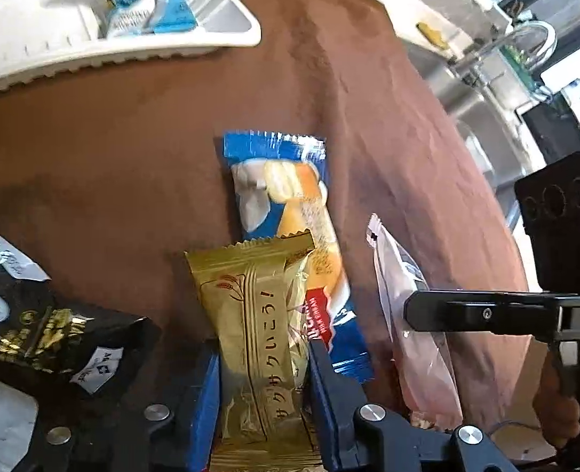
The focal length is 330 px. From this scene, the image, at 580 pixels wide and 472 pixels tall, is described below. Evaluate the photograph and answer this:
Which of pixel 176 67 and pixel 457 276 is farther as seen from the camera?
pixel 457 276

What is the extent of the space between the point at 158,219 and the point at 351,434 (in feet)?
0.397

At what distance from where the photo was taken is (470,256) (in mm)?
290

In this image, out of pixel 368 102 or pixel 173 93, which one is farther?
pixel 368 102

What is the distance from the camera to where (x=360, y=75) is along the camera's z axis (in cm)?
28.3

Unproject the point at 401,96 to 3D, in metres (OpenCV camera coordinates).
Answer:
(0.122, -0.152, 0.321)

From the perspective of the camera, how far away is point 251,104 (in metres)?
0.198

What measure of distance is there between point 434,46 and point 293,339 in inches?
33.66

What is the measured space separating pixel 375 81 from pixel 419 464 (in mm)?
323

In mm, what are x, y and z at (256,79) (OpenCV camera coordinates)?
(-21, -109, 209)

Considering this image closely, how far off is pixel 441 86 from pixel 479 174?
582 millimetres

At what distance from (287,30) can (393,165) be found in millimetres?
149

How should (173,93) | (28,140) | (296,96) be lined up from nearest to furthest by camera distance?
(28,140), (173,93), (296,96)

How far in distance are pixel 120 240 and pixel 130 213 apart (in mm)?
14

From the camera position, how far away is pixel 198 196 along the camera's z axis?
0.158m

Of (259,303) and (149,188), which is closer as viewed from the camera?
(259,303)

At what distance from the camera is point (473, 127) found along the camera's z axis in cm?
101.7

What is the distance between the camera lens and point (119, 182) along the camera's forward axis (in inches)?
5.39

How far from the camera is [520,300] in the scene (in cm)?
13.5

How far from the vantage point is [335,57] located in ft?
0.887

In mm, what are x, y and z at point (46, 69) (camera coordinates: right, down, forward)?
(-127, -94, 123)

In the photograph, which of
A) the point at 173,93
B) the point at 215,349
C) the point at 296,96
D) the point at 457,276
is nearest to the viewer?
the point at 215,349

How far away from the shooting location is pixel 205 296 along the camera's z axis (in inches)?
4.20
